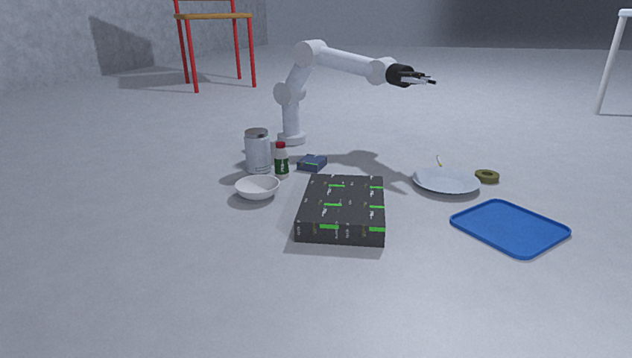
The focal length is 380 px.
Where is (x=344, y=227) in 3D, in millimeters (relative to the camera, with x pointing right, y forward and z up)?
(62, 826, -104)

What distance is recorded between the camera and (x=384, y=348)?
23.18 inches

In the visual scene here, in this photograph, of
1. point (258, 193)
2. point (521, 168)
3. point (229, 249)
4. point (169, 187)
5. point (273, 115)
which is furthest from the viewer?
point (273, 115)

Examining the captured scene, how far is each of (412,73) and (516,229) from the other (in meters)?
0.55

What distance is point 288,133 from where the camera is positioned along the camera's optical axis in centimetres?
146.4

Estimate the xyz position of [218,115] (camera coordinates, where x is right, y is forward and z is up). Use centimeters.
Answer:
(-48.6, 190.9, 31.8)

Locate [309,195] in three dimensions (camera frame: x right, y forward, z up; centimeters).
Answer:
(-1.6, 95.2, -4.2)

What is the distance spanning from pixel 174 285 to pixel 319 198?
383 millimetres

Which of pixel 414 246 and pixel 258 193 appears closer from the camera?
pixel 414 246

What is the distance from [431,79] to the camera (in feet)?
3.79

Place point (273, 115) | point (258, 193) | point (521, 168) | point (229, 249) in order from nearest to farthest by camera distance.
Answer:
point (229, 249) < point (258, 193) < point (521, 168) < point (273, 115)

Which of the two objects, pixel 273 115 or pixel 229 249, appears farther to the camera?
pixel 273 115

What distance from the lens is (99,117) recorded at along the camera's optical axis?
190.0cm

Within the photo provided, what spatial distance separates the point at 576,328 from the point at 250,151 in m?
0.90

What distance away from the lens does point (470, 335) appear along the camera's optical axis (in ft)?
2.00

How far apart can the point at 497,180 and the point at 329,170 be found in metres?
0.51

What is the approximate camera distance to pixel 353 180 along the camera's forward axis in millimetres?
1035

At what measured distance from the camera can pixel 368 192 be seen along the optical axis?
967 millimetres

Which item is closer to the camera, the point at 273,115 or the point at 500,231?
the point at 500,231

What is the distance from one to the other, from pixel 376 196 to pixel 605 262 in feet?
1.60

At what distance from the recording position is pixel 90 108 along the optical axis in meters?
2.08

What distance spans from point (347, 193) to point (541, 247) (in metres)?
0.44

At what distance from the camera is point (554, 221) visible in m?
0.91
